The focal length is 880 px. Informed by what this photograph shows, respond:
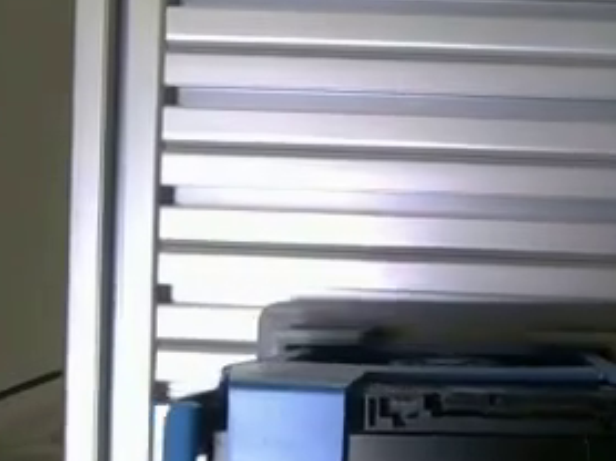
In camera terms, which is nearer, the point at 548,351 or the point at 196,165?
the point at 548,351

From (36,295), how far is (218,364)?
3.131ft

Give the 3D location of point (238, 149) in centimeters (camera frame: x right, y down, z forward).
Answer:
(-2.6, -3.1, 36.6)

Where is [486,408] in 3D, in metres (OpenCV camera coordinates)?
(0.039, 0.039, 0.189)

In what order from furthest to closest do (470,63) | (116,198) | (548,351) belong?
(116,198) > (470,63) > (548,351)

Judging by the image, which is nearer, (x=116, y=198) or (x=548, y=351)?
(x=548, y=351)

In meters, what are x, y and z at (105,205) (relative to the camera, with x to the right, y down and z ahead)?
(-0.079, -0.009, 0.374)

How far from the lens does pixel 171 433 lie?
0.644 ft

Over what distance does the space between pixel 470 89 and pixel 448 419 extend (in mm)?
188

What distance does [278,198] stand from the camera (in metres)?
0.361

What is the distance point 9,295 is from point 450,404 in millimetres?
1153

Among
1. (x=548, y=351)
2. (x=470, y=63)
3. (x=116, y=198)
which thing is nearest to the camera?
(x=548, y=351)

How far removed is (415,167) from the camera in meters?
0.350

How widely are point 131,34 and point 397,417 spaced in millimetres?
237

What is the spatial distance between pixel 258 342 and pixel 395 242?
0.218 ft

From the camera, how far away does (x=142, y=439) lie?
363mm

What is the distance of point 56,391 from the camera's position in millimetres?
1243

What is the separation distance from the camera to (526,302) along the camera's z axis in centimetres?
33.7

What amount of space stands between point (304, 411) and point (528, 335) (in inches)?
6.41

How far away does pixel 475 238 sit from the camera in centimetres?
34.3

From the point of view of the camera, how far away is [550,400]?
188 millimetres

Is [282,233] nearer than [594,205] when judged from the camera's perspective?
No

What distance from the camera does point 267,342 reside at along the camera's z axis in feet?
1.138
